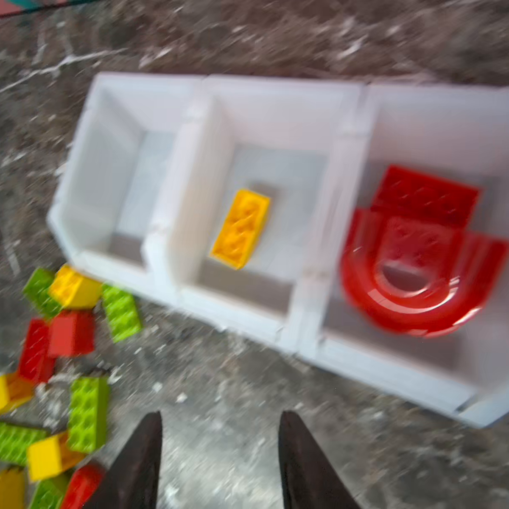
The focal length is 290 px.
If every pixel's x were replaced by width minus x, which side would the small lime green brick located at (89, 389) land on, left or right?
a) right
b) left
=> a
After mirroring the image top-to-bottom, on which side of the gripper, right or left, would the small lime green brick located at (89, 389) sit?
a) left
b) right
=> a
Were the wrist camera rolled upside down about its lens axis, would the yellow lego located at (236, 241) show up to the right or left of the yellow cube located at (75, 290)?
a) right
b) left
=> b
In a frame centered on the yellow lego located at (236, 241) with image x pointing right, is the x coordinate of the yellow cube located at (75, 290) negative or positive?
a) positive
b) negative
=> b
